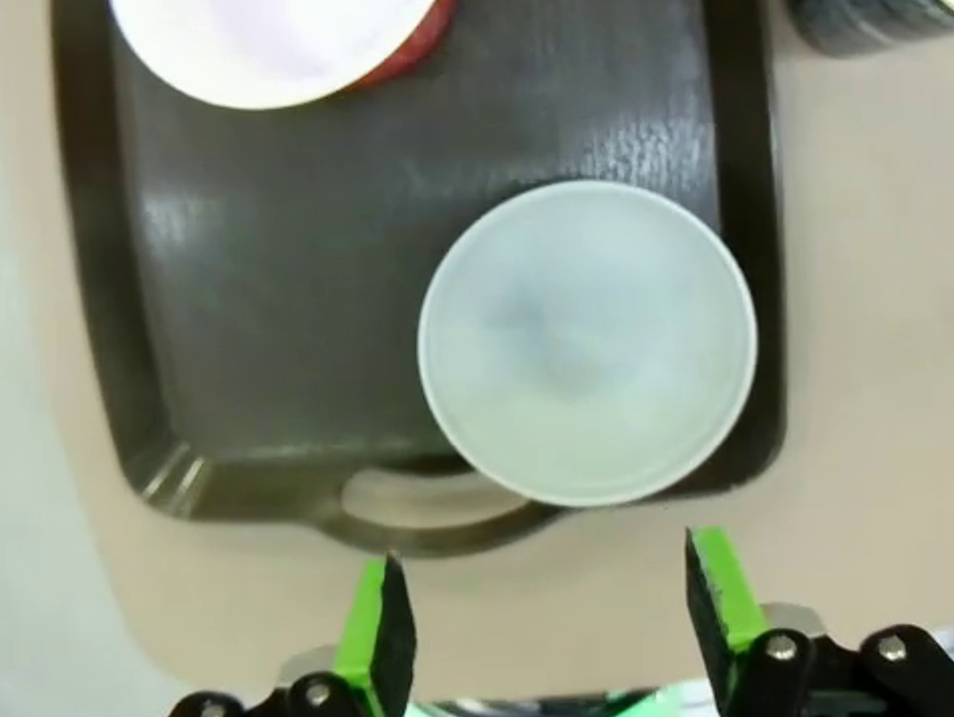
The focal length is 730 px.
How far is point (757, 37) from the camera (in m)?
0.242
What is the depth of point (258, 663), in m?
0.342
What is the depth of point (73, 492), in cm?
33.8
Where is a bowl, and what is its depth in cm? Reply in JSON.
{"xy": [590, 341], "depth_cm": 29.0}
